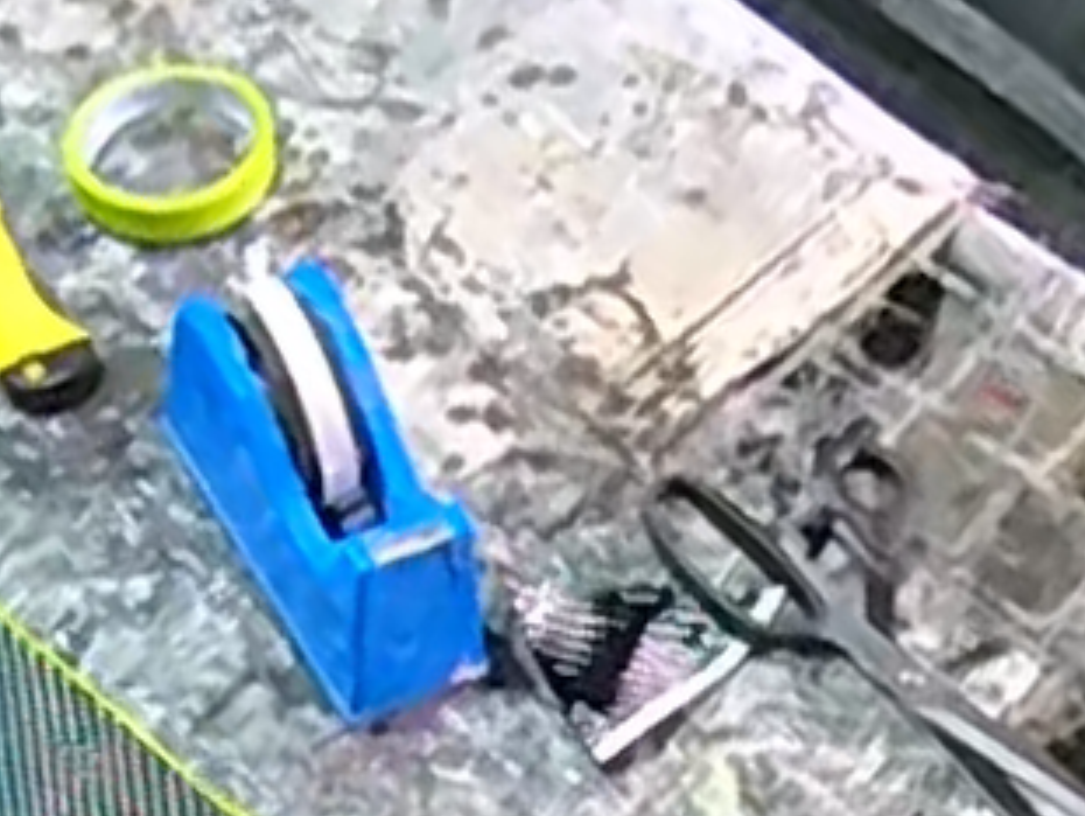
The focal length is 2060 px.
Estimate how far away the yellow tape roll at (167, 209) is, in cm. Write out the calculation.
Edge pixels: (59, 152), (281, 152)
Physical size ≈ 9.7 cm
Apparent size = 281 − 59 = 222 px
Distance = focal length × physical size ÷ apparent size = 2060 × 9.7 ÷ 222 = 90.0 cm
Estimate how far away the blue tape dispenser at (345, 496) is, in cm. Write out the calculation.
Edge pixels: (205, 295), (436, 700)
Physical size ≈ 17.0 cm
Apparent size = √((436 − 205)² + (700 − 295)²) = 466 px
Distance = focal length × physical size ÷ apparent size = 2060 × 17.0 ÷ 466 = 75.2 cm
